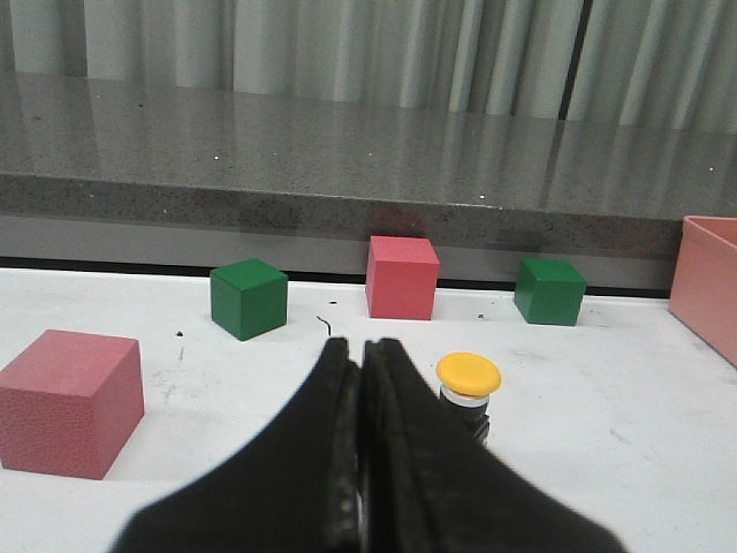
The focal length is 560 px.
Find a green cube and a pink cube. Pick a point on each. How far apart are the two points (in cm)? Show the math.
Green cube: pixel (247, 288), depth ~ 46.3 cm
Pink cube: pixel (70, 391), depth ~ 31.0 cm
Gap across the image ~ 7.7 cm
Depth gap = 46.3 - 31.0 = 15.3 cm
Distance = sqrt(gap across the image**2 + depth gap**2) = sqrt(7.7**2 + 15.3**2) = 17.1 cm
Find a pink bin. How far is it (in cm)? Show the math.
Location: (705, 281)
Edges: (703, 217), (703, 338)
Apparent span = 338 - 217 = 121 px
Actual span ~ 12.1 cm
Depth = focal length * actual span / apparent span = 560 * 12.1 / 121 = 56.0 cm
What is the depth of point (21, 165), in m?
0.553
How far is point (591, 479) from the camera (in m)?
0.365
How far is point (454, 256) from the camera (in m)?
0.595
